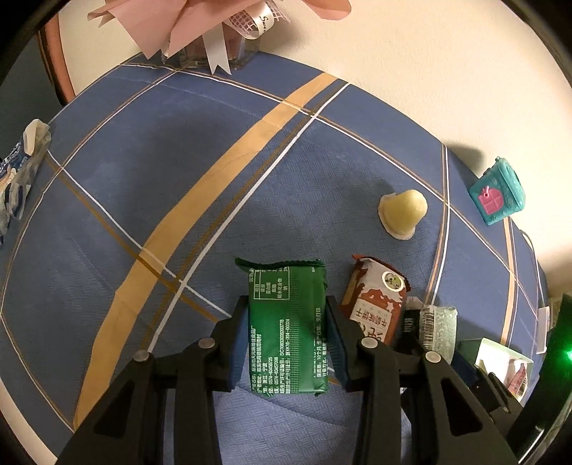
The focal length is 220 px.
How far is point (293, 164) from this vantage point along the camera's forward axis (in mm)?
196

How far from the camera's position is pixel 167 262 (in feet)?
0.478

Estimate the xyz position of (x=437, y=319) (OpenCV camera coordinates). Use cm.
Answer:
(12.7, 6.2, 14.4)

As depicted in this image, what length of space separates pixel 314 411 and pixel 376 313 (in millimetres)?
87

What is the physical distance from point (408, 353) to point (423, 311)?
0.117 feet

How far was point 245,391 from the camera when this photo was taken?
12.6cm

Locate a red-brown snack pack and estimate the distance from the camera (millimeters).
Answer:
(374, 304), 140 millimeters

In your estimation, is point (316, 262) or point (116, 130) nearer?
point (316, 262)

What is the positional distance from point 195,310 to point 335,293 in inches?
4.05

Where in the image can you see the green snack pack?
[288, 327]

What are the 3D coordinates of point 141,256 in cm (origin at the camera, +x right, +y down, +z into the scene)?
(-11.0, 0.9, 14.3)

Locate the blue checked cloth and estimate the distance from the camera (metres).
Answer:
[143,215], 0.153 metres

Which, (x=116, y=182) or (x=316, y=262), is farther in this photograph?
(x=116, y=182)

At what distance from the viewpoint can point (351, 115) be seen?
245mm

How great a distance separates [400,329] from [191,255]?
17.9 cm

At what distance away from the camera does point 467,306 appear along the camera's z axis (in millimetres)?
182

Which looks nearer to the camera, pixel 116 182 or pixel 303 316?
pixel 303 316

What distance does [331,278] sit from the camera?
165 mm

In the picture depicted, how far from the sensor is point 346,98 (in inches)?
10.24

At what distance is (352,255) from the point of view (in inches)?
6.86
